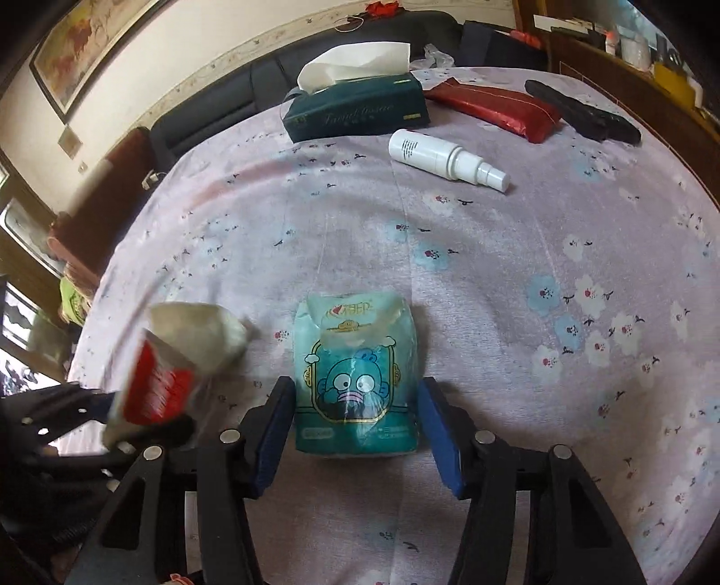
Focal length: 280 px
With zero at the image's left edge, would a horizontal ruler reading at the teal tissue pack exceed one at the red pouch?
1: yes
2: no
2
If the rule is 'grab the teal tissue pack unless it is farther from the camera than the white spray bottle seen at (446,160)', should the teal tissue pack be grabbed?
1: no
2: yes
2
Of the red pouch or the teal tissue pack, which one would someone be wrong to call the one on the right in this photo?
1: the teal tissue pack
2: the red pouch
1
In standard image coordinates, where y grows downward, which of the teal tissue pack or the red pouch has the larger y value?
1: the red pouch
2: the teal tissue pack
2
